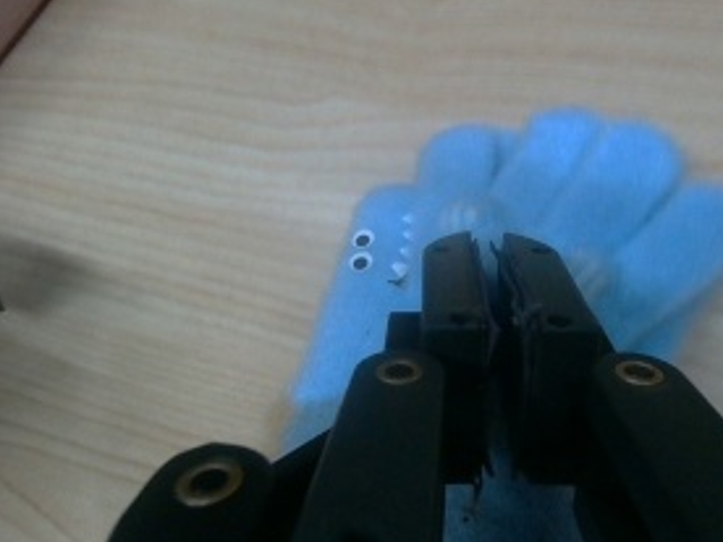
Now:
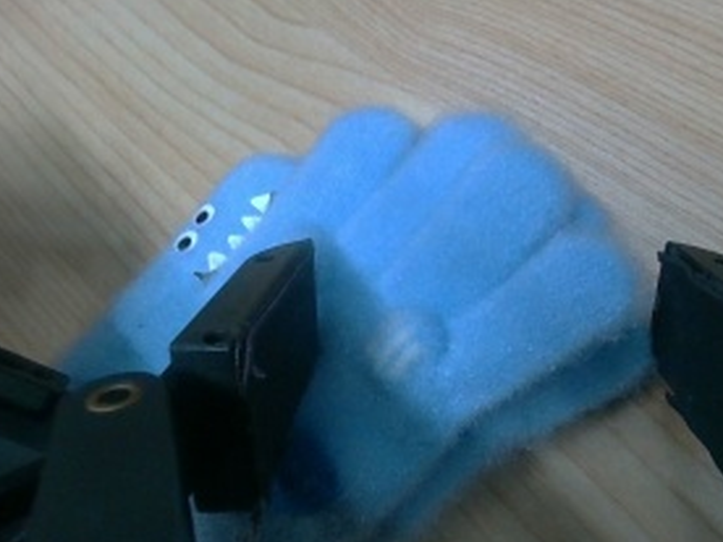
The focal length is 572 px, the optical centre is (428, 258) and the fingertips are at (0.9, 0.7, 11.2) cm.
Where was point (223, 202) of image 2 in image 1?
[378, 225]
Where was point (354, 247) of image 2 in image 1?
[508, 223]
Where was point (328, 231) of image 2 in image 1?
[482, 218]
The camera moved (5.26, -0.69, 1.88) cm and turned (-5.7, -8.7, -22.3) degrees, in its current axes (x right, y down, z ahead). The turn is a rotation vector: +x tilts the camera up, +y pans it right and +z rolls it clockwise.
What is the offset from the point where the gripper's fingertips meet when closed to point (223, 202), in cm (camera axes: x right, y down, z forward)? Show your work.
Same point in image 1: (378, 225)
Lens distortion: small
With the camera's turn undone = (378, 225) rotated by (5.7, 8.7, 22.3) degrees = (490, 169)
Shift in x = 490 - 223 = 267 px
Pixels from centre = 490 - 428 = 62 px
Depth = (focal length × move right - pixels from centre × move ahead) / shift = (572 × 5.26 - 62 × 1.88) / 267 = (3008.72 - 116.56) / 267 = 2892.16 / 267 = 10.8 cm
Right of the camera = (x - centre x) × depth / focal length = (223 - 428) × 10.8 / 572 = -3.9 cm
Down from the camera = (y - centre y) × depth / focal length = (202 - 258) × 10.8 / 572 = -1.1 cm
From the fingertips = (right, down, depth) - fingertips = (-3.9, -1.1, 10.8) - (0.9, 0.7, 11.2) = (-4.8, -1.8, -0.4) cm
Between the fingers? maybe
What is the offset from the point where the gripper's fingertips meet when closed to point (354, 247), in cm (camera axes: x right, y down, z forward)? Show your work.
Same point in image 1: (508, 223)
Lens distortion: small
With the camera's turn undone = (508, 223) rotated by (5.7, 8.7, 22.3) degrees = (617, 216)
Shift in x = 617 - 354 = 263 px
Pixels from centre = 617 - 428 = 189 px
Depth = (focal length × move right - pixels from centre × move ahead) / shift = (572 × 5.26 - 189 × 1.88) / 263 = (3008.72 - 355.32) / 263 = 2653.4 / 263 = 10.1 cm
Right of the camera = (x - centre x) × depth / focal length = (354 - 428) × 10.1 / 572 = -1.3 cm
Down from the camera = (y - centre y) × depth / focal length = (247 - 258) × 10.1 / 572 = -0.2 cm
From the fingertips = (right, down, depth) - fingertips = (-1.3, -0.2, 10.1) - (0.9, 0.7, 11.2) = (-2.2, -0.9, -1.1) cm
Between the fingers? maybe
